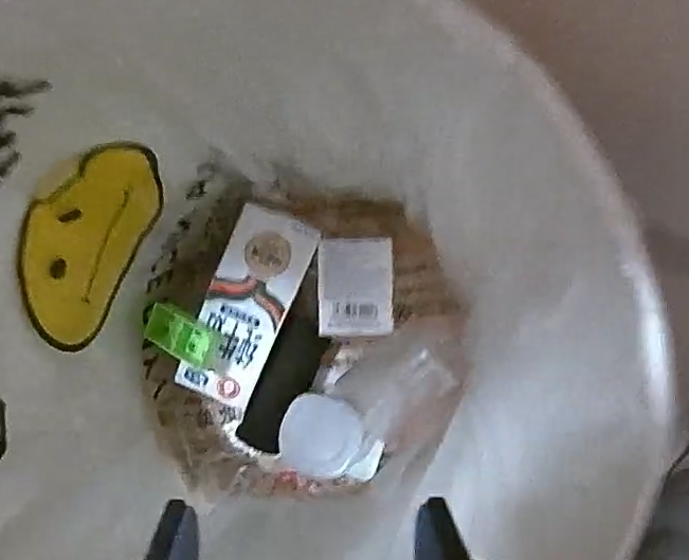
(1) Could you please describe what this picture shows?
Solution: The picture looks down into a pale round container with a yellow cartoon face on its inner side and several small items at the bottom, with two dark gripper tips at the lower edge.
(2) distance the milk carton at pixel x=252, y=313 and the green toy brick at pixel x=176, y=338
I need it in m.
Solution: 0.048
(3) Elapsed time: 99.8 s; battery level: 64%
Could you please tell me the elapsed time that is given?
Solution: 99.8 s
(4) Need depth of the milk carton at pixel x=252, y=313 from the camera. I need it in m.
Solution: 0.381
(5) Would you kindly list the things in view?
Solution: A white carton, a small white box with a barcode, a bright green object, a clear plastic item with a white round end, a dark object, a pale container and two gripper tips.
